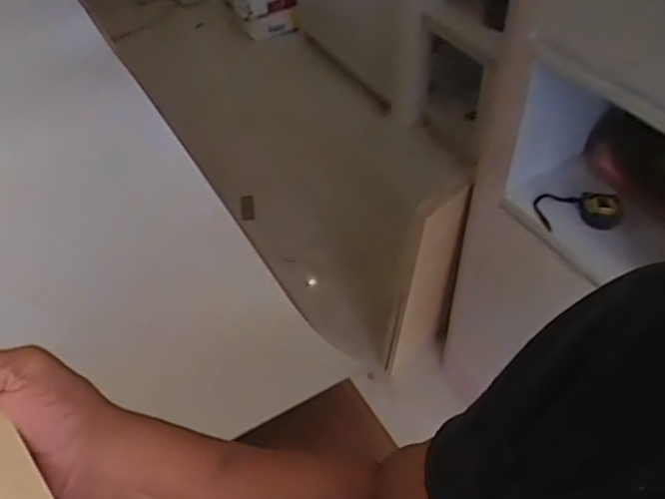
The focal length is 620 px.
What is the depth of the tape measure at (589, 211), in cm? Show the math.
Opposite edges: (535, 212), (623, 210)
Real span ~ 16.2 cm
Span in the image = sqrt((623 - 535)**2 + (212 - 210)**2) = 88 px
Depth = focal length * real span / span in the image = 620 * 16.2 / 88 = 114.1 cm
